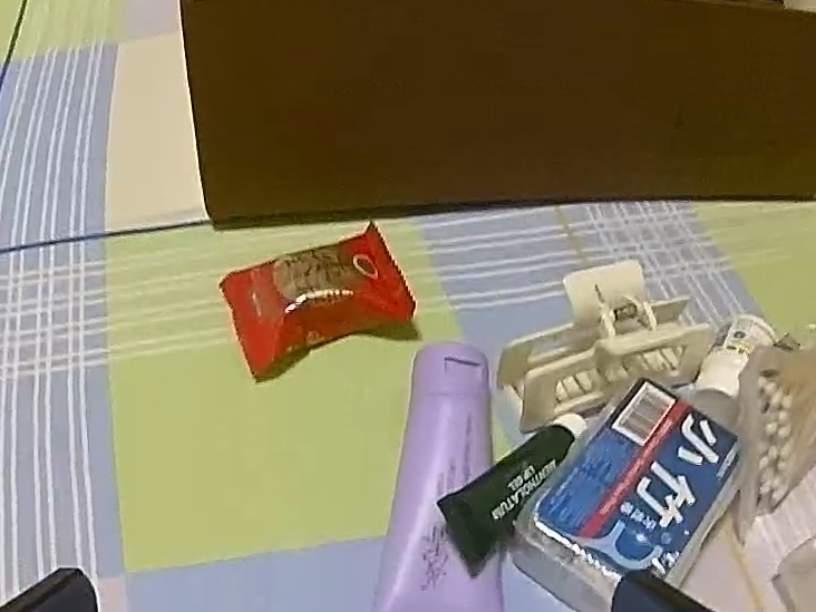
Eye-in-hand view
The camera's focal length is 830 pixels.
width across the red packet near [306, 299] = 3.7 centimeters.
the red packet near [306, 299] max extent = 7.0 centimeters.
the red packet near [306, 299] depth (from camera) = 32.0 centimeters.
